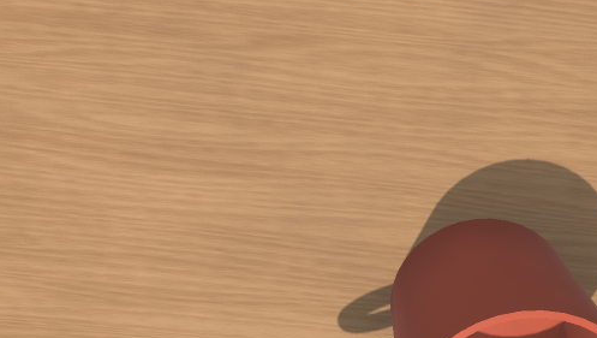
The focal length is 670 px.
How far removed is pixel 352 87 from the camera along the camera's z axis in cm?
30.3

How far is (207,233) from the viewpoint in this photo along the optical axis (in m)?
0.328

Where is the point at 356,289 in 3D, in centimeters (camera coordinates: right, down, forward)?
(2.9, 6.0, 33.2)

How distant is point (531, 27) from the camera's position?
290 mm

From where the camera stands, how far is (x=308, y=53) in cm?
30.0

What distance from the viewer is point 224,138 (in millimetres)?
314

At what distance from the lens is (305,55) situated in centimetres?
30.0

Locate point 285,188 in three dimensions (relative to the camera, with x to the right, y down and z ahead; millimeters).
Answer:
(-6, 9, 319)

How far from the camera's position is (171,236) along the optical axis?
330 mm

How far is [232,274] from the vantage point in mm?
334

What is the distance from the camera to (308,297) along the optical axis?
335mm
